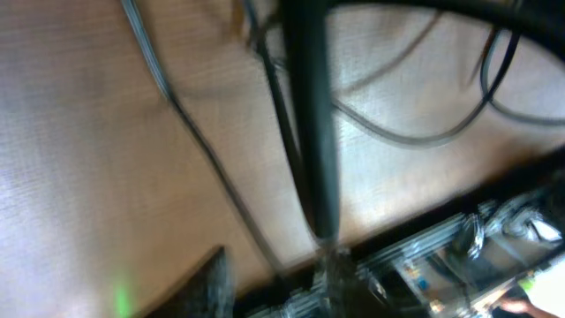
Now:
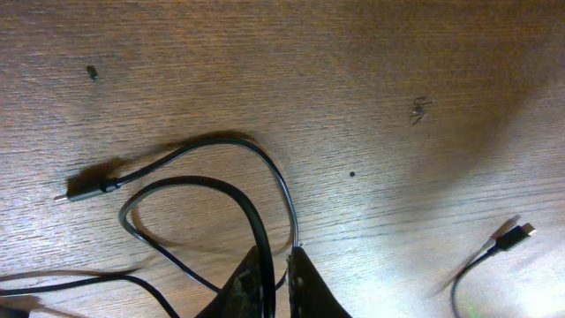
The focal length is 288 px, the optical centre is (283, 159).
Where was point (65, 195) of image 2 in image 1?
out of view
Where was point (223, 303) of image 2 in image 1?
on the gripper
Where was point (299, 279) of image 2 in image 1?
on the gripper
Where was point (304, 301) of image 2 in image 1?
on the gripper
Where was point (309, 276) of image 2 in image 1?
on the gripper
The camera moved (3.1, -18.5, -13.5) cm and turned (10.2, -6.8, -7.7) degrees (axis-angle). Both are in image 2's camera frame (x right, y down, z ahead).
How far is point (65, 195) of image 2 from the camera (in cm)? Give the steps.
In image 1: out of view, so can't triangulate
Depth ≈ 13.1 cm
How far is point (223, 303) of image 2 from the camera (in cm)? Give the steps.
In image 1: it moves with the camera, so can't triangulate
Depth ≈ 6.0 cm
